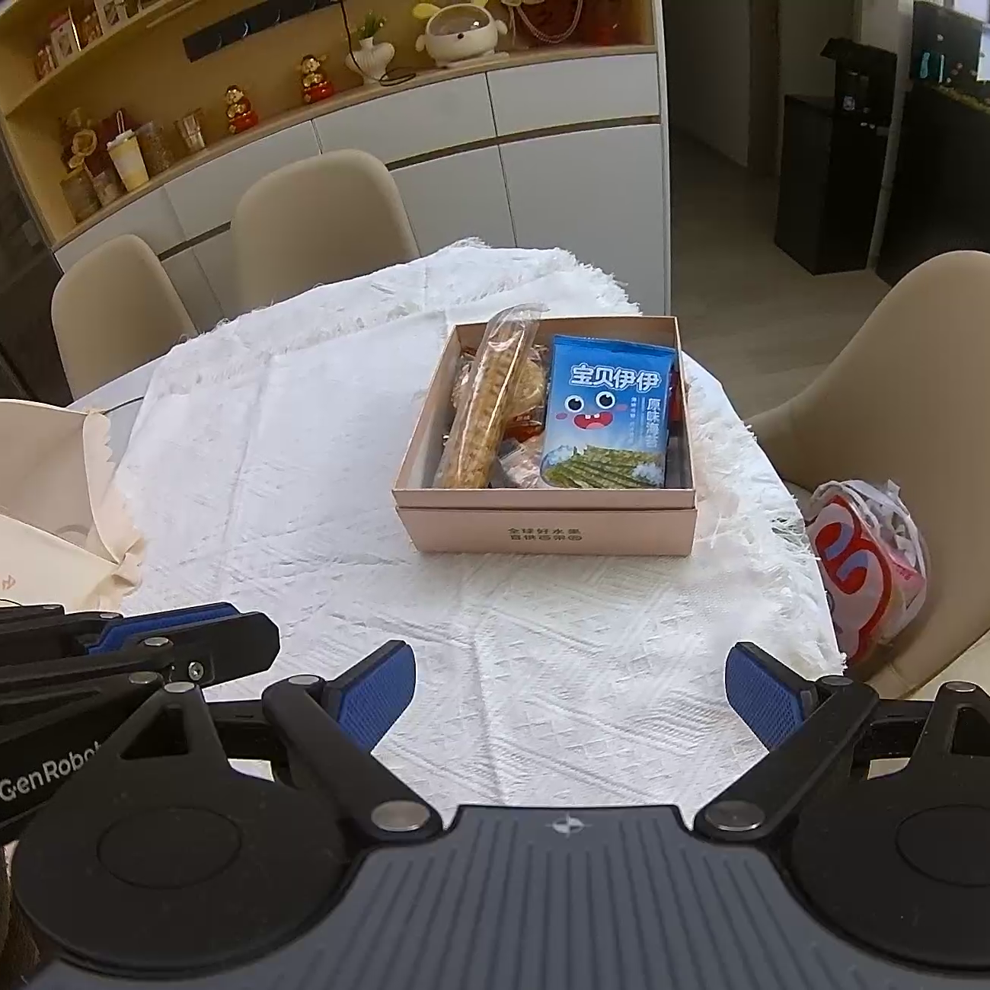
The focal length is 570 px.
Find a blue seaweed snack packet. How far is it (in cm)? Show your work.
Pixel: (608, 400)
Endpoints: (547, 410), (667, 421)
Size in the image = √((667 - 547)² + (421 - 410)²) = 121 px
Real size ≈ 8.9 cm
Depth = focal length · real size / size in the image = 570 · 8.9 / 121 = 41.9 cm
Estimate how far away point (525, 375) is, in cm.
44.7
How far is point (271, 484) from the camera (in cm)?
47.7
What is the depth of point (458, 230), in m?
1.29
